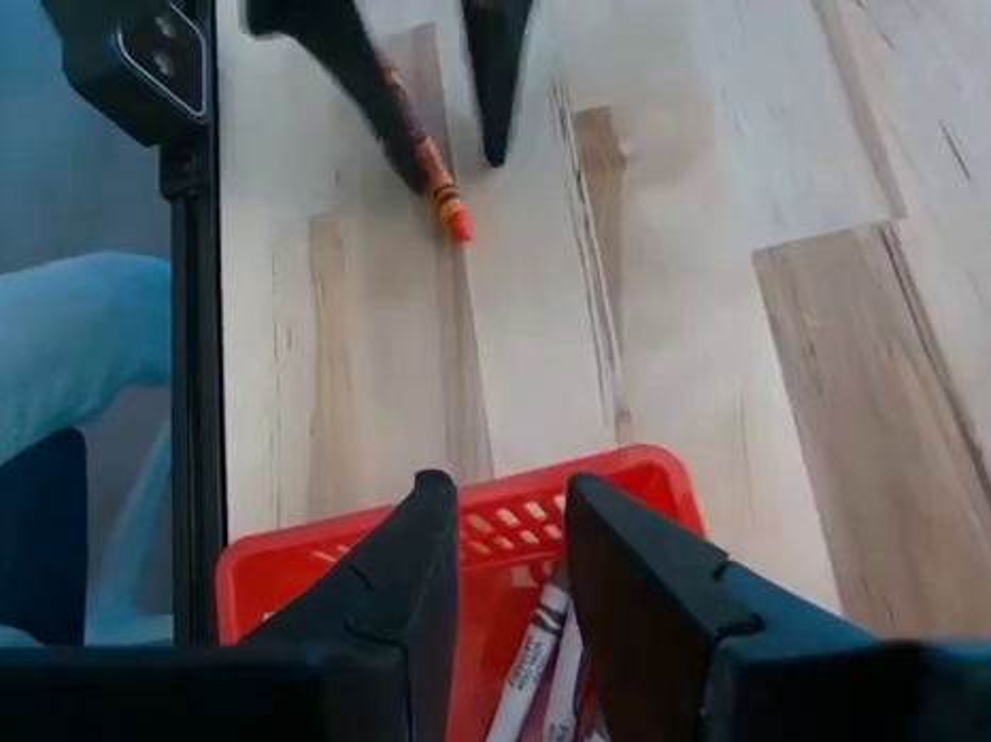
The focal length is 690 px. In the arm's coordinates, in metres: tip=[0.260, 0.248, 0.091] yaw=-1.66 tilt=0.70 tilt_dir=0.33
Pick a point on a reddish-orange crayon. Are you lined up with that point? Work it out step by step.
Reddish-orange crayon: at (454, 215)
Where the gripper would land, going straight down: (606, 534)
Gap right in the picture ≈ -0.044 m
Gap up in the picture ≈ 0.106 m
Picture right, in the arm's axes = (cos(yaw), sin(yaw)) = (cos(-1.66), sin(-1.66)) = (-0.089, -0.996)
Picture up, in the arm's axes = (-sin(yaw), cos(yaw)) = (0.996, -0.089)
Move = gap right · picture right + gap up · picture up = -0.044 · (-0.089, -0.996) + 0.106 · (0.996, -0.089) = (0.109, 0.034) m
New position = tip + move = (0.260, 0.248) + (0.109, 0.034) = (0.369, 0.282) m
Distance to move = √(0.109² + 0.034²) = 0.114 m
Lined up (within 0.02 m)? 0.114 ≥ 0.02, so no
